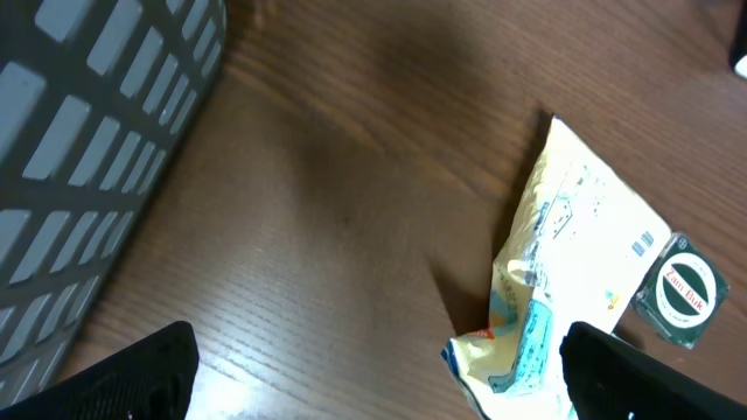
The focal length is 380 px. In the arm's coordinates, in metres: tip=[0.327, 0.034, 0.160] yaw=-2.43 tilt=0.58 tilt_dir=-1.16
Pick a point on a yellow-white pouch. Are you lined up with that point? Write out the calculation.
Yellow-white pouch: at (590, 233)
Spot straight below the gripper: (326, 280)
Offset right in the image ≈ 0.168 m
Offset up in the image ≈ 0.034 m
Image right, in the arm's axes = (cos(yaw), sin(yaw)) = (cos(-2.43), sin(-2.43)) = (-0.757, -0.653)
Image up, in the arm's axes = (-sin(yaw), cos(yaw)) = (0.653, -0.757)
Move = offset right × image right + offset up × image up = 0.168 × (-0.757, -0.653) + 0.034 × (0.653, -0.757) = (-0.105, -0.135) m
Goal = tip + move = (0.327, 0.034) + (-0.105, -0.135) = (0.222, -0.101) m
Distance to move = √((-0.105)² + (-0.135)²) = 0.171 m
Lined up (within 0.02 m)? 0.171 ≥ 0.02, so no
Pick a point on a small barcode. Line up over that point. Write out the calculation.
Small barcode: at (647, 238)
Spot straight below the gripper: (326, 280)
Offset right in the image ≈ 0.219 m
Offset up in the image ≈ 0.032 m
Image right, in the arm's axes = (cos(yaw), sin(yaw)) = (cos(-2.43), sin(-2.43)) = (-0.757, -0.653)
Image up, in the arm's axes = (-sin(yaw), cos(yaw)) = (0.653, -0.757)
Move = offset right × image right + offset up × image up = 0.219 × (-0.757, -0.653) + 0.032 × (0.653, -0.757) = (-0.145, -0.167) m
Goal = tip + move = (0.327, 0.034) + (-0.145, -0.167) = (0.182, -0.133) m
Distance to move = √((-0.145)² + (-0.167)²) = 0.221 m
Already lined up (within 0.02 m)? 0.221 ≥ 0.02, so no
